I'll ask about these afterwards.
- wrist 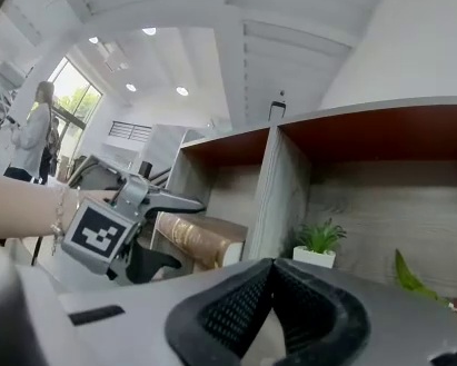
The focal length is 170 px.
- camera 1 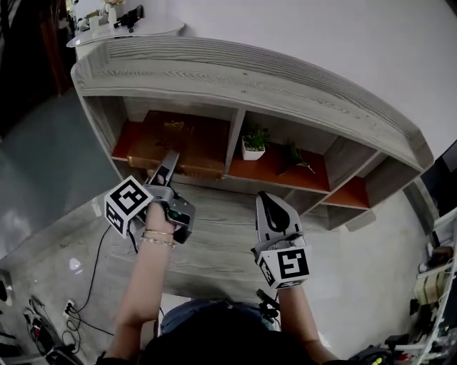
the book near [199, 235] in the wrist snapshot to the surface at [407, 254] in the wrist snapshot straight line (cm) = 29.5
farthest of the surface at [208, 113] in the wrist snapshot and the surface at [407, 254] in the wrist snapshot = surface at [208, 113] in the wrist snapshot
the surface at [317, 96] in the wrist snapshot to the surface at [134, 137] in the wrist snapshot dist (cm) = 675.6
